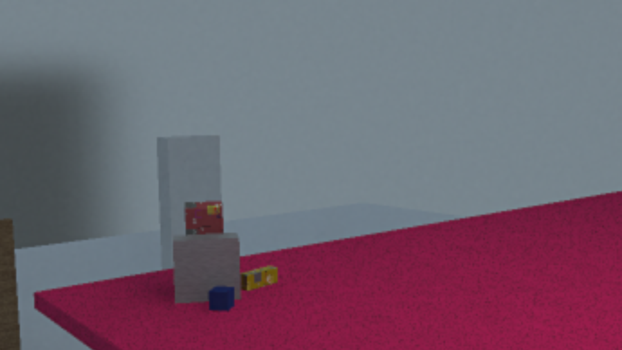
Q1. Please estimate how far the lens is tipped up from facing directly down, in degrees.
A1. around 84 degrees

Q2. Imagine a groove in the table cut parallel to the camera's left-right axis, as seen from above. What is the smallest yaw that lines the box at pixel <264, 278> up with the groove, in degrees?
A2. around 49 degrees

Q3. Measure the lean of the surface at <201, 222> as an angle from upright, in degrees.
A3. around 14 degrees

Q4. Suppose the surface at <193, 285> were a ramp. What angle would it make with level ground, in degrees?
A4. around 90 degrees

